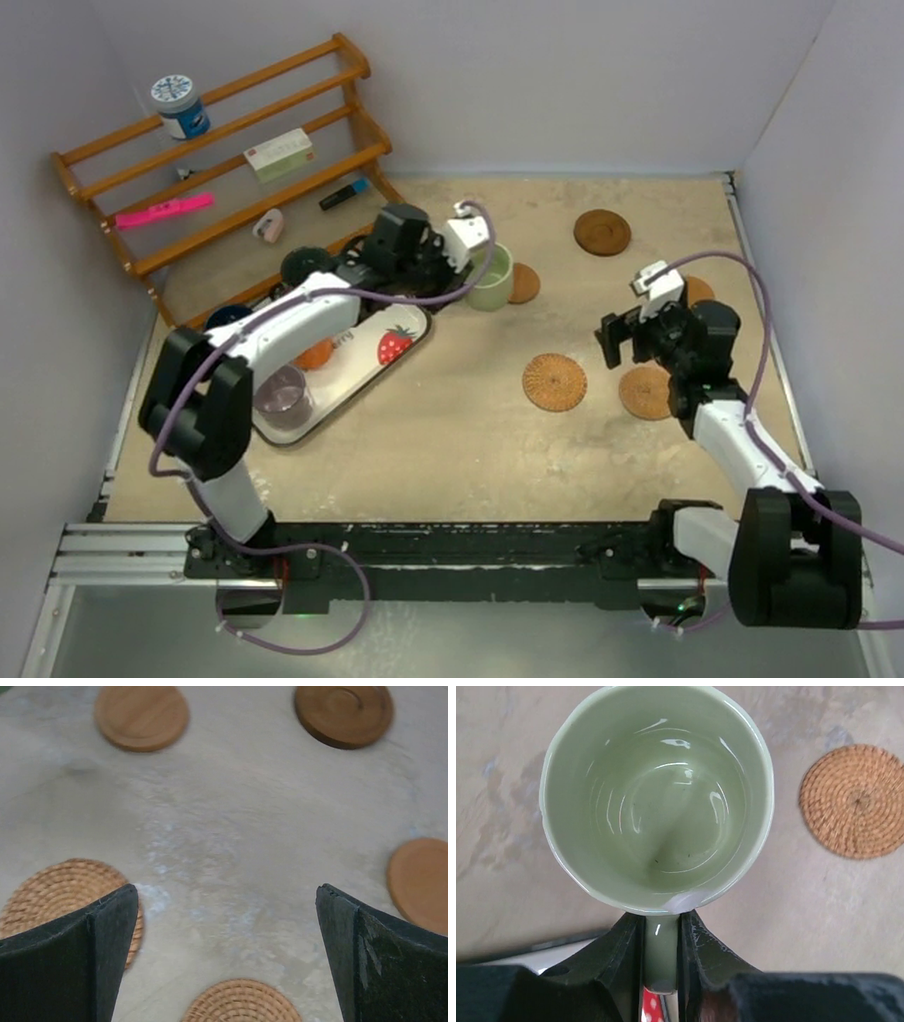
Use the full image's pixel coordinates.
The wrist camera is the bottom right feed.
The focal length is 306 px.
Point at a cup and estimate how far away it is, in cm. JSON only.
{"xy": [657, 799], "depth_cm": 14.7}
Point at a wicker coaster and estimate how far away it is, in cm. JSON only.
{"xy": [859, 801], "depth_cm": 27.9}
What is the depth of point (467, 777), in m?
0.301
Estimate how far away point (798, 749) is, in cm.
29.1
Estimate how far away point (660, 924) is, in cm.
11.8
